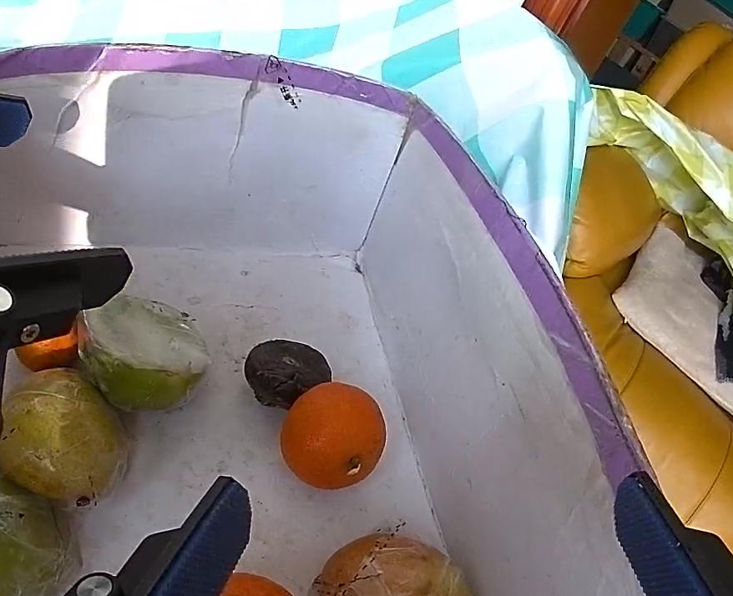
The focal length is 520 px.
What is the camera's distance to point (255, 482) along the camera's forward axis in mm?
209

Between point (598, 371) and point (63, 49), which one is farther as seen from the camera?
point (63, 49)

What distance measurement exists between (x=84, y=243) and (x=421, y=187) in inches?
7.55

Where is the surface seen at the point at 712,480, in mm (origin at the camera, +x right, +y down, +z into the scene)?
(518, 270, 613)

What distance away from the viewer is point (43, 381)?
0.170 metres

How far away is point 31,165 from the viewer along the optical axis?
0.223 meters

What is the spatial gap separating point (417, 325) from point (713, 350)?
72.5 cm

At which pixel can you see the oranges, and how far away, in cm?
[333, 435], 19.6 cm

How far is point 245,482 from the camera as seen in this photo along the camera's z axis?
0.208 m

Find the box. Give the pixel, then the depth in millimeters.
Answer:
(501,227), 198 millimeters

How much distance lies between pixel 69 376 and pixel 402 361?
0.161 meters

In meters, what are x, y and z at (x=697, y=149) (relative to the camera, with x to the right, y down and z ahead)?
(0.572, -0.281, 0.748)

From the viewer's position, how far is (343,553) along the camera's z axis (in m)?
0.183

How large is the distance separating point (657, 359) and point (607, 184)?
314 mm

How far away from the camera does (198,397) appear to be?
0.750 feet

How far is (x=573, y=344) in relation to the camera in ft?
0.522

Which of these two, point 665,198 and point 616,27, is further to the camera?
point 665,198

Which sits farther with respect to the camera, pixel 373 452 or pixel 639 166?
pixel 639 166

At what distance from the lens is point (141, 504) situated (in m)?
0.186
